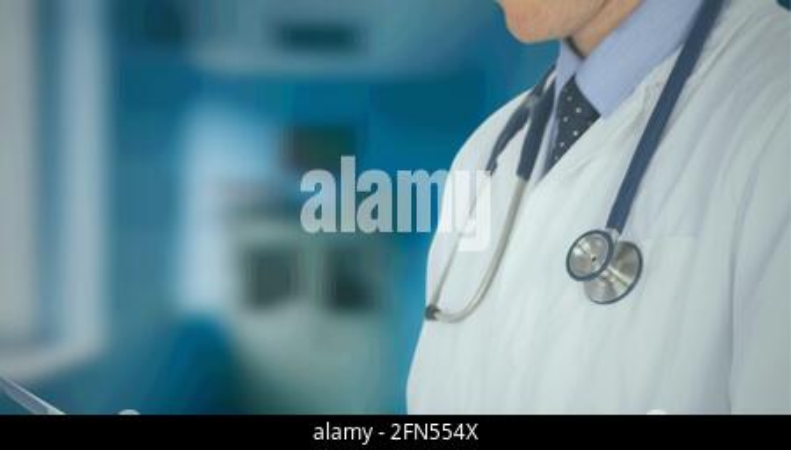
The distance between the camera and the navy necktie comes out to 109.1 cm.
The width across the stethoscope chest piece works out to 4.8 cm.
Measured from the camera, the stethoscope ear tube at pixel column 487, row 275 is 109.7 cm away.
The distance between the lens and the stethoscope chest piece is 101.4 cm.
